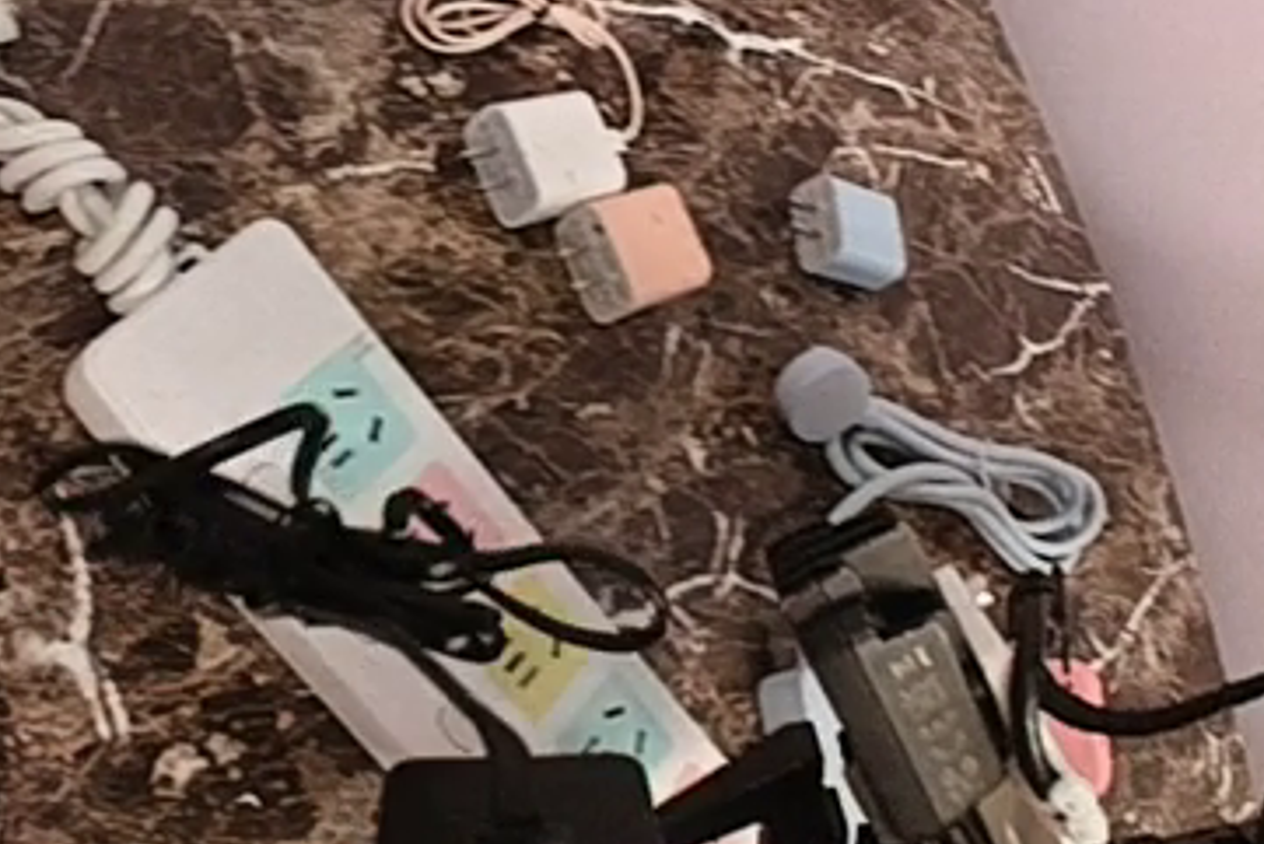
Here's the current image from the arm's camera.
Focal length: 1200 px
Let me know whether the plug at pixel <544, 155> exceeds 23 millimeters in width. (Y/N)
Y.

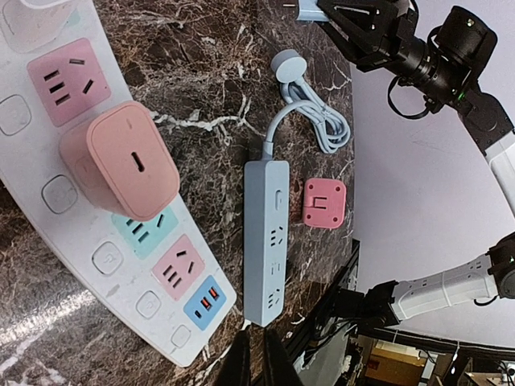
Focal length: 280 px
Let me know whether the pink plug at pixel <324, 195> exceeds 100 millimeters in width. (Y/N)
N.

